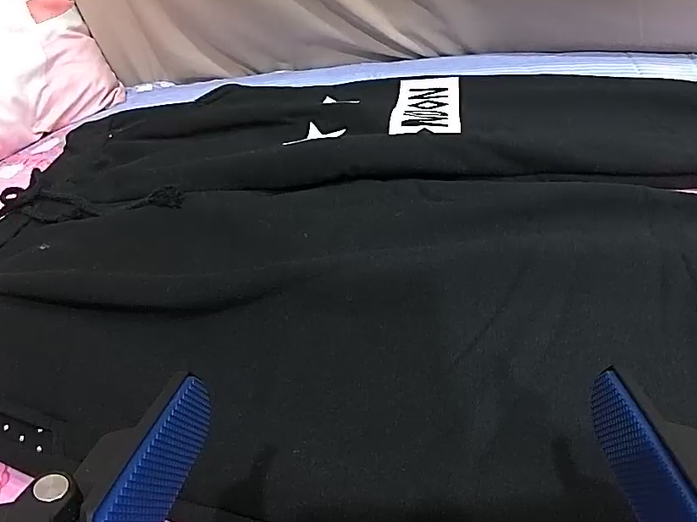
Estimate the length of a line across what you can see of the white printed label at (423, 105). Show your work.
Actual size ≈ 5.1 cm
Edge pixels: (393, 106), (459, 105)
Size in pixels = sqrt((459 - 393)^2 + (106 - 105)^2) = 66 px
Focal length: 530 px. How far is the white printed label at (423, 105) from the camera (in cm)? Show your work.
Depth = focal length * actual size / size in pixels = 530 * 5.1 / 66 = 41.0 cm
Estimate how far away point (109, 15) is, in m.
0.54
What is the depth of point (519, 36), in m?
0.48
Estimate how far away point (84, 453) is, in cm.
16.6
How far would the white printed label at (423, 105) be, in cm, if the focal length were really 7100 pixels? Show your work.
Depth = focal length * actual size / size in pixels = 7100 * 5.1 / 66 = 548.6 cm
